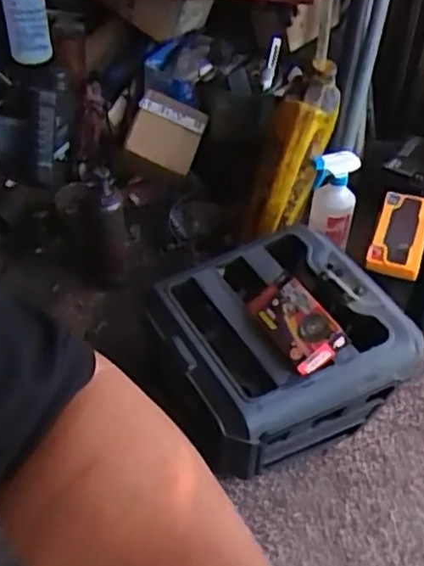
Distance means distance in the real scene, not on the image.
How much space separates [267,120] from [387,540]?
0.69 meters

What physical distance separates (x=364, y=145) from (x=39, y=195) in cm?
70.9

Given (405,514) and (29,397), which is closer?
(29,397)

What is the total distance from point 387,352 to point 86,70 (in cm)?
82.1

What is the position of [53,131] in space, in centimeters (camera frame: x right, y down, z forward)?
(-29.2, -27.6, 127.4)

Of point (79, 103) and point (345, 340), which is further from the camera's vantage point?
point (79, 103)

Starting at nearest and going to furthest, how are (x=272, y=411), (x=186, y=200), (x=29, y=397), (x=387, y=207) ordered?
(x=29, y=397) → (x=272, y=411) → (x=387, y=207) → (x=186, y=200)

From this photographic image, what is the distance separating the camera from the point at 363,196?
4.325 feet

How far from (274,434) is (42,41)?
2.648ft

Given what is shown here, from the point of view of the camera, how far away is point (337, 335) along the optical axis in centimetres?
81.1

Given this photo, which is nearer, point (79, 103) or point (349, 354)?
point (349, 354)

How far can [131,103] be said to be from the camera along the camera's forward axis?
4.417ft

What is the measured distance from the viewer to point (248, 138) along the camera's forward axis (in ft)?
3.93

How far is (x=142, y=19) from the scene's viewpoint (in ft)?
4.34

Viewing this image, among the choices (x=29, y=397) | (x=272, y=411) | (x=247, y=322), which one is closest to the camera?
(x=29, y=397)

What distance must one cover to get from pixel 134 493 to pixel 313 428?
58.4cm

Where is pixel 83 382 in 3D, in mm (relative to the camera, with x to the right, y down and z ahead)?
(-61, 47, 315)

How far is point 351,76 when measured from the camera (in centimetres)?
139.5

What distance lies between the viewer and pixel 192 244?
120.6 cm

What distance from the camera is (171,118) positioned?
4.127 ft

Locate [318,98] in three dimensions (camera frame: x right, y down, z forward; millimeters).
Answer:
(172, -295, 1128)

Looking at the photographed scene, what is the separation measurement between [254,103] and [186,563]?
1042mm

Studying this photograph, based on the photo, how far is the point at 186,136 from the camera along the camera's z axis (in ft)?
4.14
